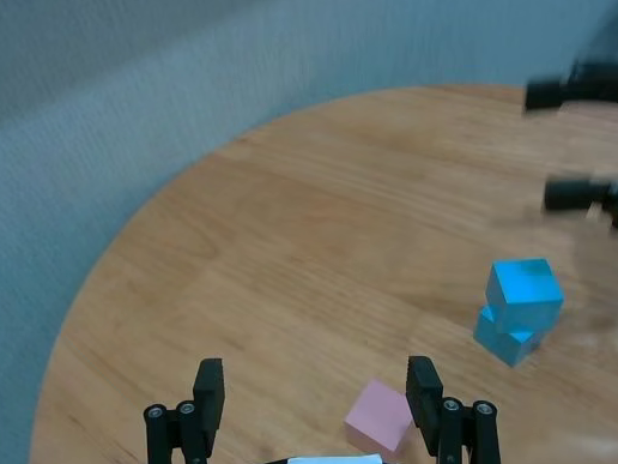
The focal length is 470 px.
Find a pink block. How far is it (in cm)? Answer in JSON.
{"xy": [379, 417], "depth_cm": 25.2}
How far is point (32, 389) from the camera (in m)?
0.500
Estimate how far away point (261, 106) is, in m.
0.513
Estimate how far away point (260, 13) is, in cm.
45.6
